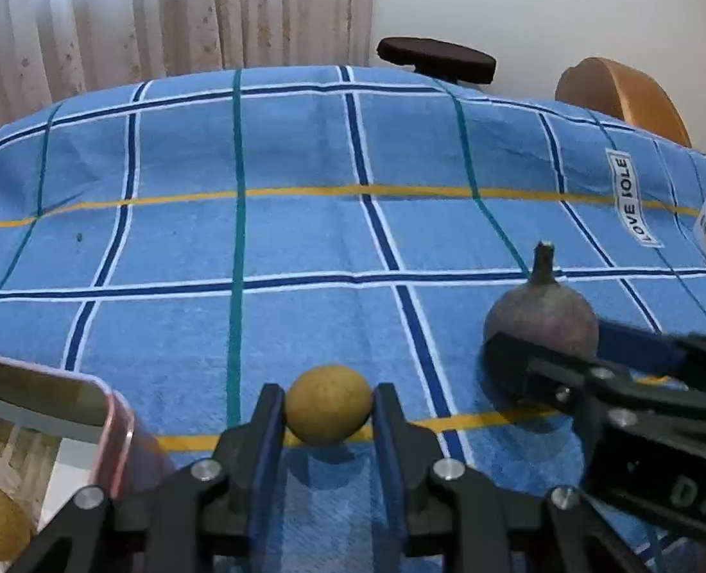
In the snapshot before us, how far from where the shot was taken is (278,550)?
0.101 metres

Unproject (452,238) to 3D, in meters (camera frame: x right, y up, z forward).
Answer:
(0.057, 0.028, 0.220)

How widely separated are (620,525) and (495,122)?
10.10 inches

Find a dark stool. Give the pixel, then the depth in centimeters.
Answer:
(436,58), 158.5 centimeters

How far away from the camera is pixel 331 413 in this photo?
0.343 feet

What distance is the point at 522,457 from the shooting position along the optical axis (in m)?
0.128

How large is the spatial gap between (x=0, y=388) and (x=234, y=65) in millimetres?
1374

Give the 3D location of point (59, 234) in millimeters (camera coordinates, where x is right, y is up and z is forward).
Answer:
(-188, 35, 199)

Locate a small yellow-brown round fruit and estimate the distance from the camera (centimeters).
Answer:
[328, 404], 10.5 centimeters

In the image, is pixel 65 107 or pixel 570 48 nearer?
pixel 65 107

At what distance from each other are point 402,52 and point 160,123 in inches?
68.69

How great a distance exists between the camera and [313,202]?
0.232 m

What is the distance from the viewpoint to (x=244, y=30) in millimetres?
1163

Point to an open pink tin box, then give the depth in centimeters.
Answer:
[108,423], 8.0 centimeters

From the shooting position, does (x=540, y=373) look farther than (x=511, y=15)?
No

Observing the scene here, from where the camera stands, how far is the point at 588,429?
73mm

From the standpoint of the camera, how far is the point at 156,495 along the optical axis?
2.52 inches

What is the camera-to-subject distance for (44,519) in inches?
3.49

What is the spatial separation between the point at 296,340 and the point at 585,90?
164.1cm

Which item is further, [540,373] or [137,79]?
[137,79]
